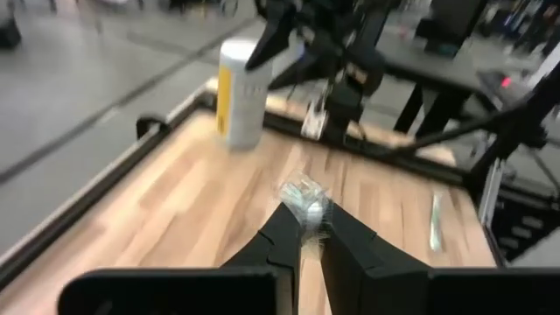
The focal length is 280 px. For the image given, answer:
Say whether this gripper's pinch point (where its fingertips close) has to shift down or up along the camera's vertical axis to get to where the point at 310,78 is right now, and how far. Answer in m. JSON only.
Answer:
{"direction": "up", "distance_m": 0.111}

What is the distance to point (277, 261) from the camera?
0.062 meters

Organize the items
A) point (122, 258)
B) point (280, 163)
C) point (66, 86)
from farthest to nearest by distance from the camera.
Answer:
1. point (66, 86)
2. point (280, 163)
3. point (122, 258)

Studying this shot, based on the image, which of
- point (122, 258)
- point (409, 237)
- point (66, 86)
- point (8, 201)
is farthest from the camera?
point (66, 86)

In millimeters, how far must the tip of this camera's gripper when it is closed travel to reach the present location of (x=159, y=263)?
387

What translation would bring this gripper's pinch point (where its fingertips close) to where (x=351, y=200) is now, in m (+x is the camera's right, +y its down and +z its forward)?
(0.135, 0.065, 0.486)

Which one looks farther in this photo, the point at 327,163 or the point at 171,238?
the point at 327,163

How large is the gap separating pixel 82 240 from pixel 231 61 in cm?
38.4

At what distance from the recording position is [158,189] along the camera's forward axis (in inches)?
20.54

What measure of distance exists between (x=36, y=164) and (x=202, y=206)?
1635mm

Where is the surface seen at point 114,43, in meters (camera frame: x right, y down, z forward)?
(-1.761, -1.230, 2.940)

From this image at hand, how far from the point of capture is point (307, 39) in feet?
1.039

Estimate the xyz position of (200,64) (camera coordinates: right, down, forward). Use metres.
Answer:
(-0.853, -1.009, 2.957)

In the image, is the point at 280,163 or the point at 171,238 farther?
the point at 280,163

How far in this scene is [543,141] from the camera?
86.9cm

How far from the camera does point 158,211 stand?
48.7 cm

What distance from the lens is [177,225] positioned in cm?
47.3

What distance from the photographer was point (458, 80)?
2.989 ft

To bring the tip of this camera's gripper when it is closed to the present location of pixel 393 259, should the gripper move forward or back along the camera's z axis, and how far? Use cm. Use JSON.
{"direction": "back", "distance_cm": 4.7}

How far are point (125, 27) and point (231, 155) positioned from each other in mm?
3563

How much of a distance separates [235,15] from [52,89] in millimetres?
3073

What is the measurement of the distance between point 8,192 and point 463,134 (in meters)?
1.955

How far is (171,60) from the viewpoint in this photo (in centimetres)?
288.0

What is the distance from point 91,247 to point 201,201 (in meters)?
0.178

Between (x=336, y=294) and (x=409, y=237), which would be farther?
(x=409, y=237)

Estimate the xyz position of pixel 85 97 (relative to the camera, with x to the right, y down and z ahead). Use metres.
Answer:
(-1.498, -0.481, 2.134)

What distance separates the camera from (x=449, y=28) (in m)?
0.903
